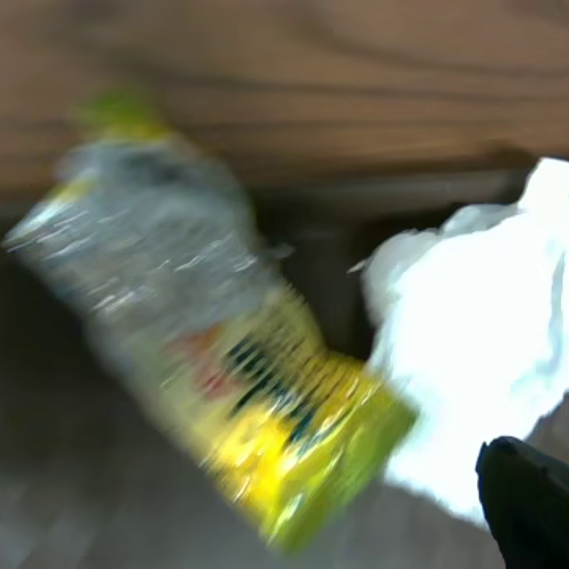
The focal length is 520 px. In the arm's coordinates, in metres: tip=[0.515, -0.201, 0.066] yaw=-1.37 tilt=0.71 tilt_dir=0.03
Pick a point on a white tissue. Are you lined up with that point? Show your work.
White tissue: at (476, 285)
Going straight down, the gripper lands at: (203, 447)
Error right in the image ≈ 0.080 m
Error up in the image ≈ 0.049 m
Image right, in the arm's axes = (cos(yaw), sin(yaw)) = (cos(-1.37), sin(-1.37)) = (0.199, -0.980)
Image up, in the arm's axes = (-sin(yaw), cos(yaw)) = (0.980, 0.199)
Move = error right × image right + error up × image up = 0.080 × (0.199, -0.980) + 0.049 × (0.980, 0.199) = (0.064, -0.069) m
New position = tip + move = (0.515, -0.201) + (0.064, -0.069) = (0.579, -0.270) m
Distance to move = √(0.064² + (-0.069)²) = 0.094 m
Lined up (within 0.02 m)? 0.094 ≥ 0.02, so no
